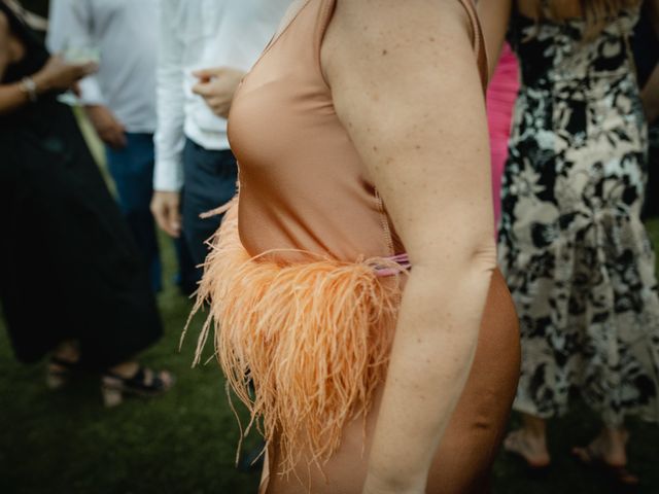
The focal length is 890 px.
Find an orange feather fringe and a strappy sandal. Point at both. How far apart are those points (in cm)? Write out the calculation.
Orange feather fringe: pixel (298, 340), depth: about 147.5 cm
Strappy sandal: pixel (134, 385), depth: about 272.2 cm
Difference in the image plane: about 60.8 cm
Depth difference = 272.2 - 147.5 = 124.7 cm
Total distance = sqrt(difference in the image plane^2 + depth difference^2) = sqrt(60.8^2 + 124.7^2) = 138.7 cm
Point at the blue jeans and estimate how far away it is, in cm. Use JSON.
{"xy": [138, 205], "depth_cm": 322.4}
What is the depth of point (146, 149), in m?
3.181
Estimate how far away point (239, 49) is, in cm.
208.9
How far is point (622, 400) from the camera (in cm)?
214.1
